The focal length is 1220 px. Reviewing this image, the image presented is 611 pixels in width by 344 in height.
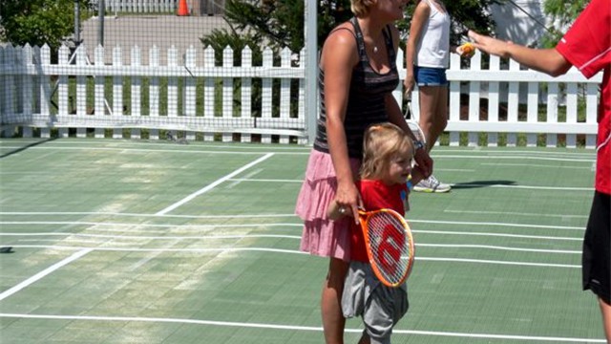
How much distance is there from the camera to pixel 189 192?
1158cm

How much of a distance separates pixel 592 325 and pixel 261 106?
9.23m

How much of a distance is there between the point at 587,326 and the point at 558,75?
2.43m

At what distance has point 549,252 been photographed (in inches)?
356

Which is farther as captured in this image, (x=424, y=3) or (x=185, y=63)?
(x=185, y=63)

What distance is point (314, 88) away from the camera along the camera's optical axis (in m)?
14.6

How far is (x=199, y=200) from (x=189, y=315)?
3833 mm

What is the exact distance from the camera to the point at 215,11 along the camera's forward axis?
2767 centimetres

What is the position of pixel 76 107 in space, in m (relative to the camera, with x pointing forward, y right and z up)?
(15.91, -2.98, 0.84)

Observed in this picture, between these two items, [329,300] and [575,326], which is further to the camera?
[575,326]

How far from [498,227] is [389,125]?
4.42m

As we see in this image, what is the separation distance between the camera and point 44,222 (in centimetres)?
1025

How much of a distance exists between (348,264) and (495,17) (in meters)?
18.3

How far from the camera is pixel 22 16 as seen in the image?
789 inches

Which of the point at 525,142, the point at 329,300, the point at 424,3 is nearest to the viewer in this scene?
the point at 329,300

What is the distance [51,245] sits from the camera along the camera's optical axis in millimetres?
9344

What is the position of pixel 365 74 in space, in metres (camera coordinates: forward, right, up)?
(5.69, 0.28, 0.46)

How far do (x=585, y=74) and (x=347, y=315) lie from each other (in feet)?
5.34

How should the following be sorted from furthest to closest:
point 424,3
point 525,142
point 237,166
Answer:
point 525,142 > point 237,166 > point 424,3

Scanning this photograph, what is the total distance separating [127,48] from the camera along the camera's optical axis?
25.9 meters

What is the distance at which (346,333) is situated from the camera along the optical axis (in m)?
7.02

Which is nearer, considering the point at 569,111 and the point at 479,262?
the point at 479,262

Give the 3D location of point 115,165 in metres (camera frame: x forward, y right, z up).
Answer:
(13.13, -2.05, 0.07)
